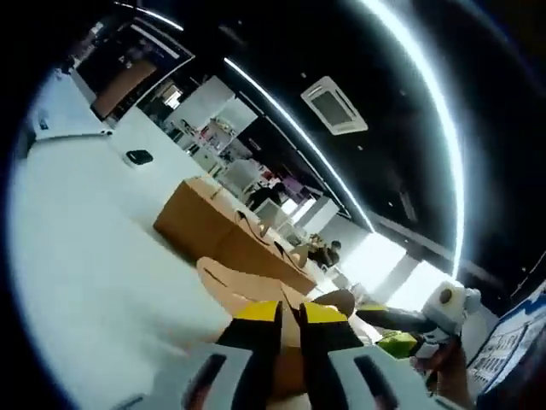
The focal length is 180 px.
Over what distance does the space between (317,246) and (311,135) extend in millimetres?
2513

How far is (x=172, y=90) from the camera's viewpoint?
11.311ft

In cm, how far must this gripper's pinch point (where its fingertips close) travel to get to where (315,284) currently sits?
22.4

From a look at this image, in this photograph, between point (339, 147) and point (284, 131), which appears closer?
point (339, 147)

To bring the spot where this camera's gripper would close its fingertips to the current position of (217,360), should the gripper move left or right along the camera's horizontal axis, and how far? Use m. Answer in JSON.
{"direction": "left", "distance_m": 0.022}

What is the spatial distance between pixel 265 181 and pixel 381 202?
3.596 m

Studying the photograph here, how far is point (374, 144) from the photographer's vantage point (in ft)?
8.139

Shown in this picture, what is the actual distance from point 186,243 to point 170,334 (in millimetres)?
144

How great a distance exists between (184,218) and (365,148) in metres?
3.215

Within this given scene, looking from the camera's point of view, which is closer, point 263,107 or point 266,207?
point 266,207

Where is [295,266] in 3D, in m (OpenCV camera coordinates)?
(0.016, 0.085, 0.315)

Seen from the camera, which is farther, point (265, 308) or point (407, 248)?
point (407, 248)

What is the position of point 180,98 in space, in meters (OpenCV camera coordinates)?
(-3.080, -3.505, 3.663)

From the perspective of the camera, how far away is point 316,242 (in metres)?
4.278

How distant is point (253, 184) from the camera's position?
277.8cm

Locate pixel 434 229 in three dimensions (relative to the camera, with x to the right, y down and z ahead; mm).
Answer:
(3041, 203, 2765)

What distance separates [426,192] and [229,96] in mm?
5288

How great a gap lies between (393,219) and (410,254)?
1.235m

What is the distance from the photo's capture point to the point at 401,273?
12.786ft

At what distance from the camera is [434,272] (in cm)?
323.3

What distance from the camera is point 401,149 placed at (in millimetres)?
2094

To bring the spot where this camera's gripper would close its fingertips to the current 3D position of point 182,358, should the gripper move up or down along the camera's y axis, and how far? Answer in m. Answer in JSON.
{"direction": "down", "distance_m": 0.063}

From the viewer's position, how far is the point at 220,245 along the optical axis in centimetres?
24.7

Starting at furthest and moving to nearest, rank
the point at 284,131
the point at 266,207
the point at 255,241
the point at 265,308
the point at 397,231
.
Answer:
1. the point at 284,131
2. the point at 397,231
3. the point at 266,207
4. the point at 255,241
5. the point at 265,308

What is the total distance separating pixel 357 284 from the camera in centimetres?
446.1

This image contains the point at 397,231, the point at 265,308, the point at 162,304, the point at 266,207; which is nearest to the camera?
the point at 265,308

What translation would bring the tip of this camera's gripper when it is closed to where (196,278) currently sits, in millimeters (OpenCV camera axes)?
(-116, 28, 82)
